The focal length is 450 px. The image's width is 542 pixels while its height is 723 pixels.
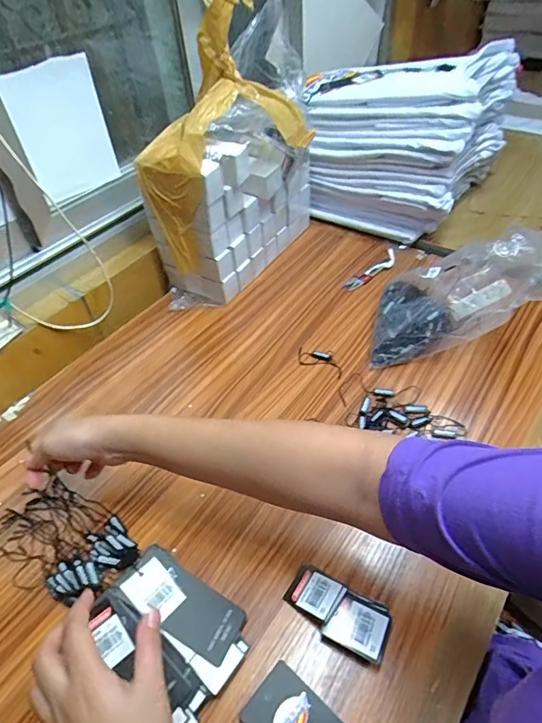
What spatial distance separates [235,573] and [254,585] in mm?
23

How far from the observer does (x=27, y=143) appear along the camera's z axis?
0.66m

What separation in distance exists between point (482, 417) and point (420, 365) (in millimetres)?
102

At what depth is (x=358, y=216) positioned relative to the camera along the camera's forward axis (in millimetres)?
835

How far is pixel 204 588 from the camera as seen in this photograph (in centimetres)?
41.1

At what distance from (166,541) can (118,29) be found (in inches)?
31.03

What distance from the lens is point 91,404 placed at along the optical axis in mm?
611

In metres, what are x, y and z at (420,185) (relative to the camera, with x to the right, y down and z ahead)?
(0.245, -0.288, 0.735)

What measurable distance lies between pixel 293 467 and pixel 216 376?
30.0 centimetres

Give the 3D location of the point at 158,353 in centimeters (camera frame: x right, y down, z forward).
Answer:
(-16.7, -1.2, 66.5)

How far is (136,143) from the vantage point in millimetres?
886

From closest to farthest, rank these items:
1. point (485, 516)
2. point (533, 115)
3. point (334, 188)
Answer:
point (485, 516)
point (334, 188)
point (533, 115)

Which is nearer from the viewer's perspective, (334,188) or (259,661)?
(259,661)

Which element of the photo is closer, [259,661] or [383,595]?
[259,661]

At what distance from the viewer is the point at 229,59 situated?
605 millimetres

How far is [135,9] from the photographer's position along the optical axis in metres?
0.69

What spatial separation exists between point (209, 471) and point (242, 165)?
46.5 centimetres

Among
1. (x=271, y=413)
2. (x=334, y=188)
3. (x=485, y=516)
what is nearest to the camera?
(x=485, y=516)

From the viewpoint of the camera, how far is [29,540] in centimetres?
48.2

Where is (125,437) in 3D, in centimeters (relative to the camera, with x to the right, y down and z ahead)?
(-12.7, 6.6, 39.2)

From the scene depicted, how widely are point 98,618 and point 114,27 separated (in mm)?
847

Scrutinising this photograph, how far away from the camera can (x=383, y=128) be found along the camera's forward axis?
727 mm
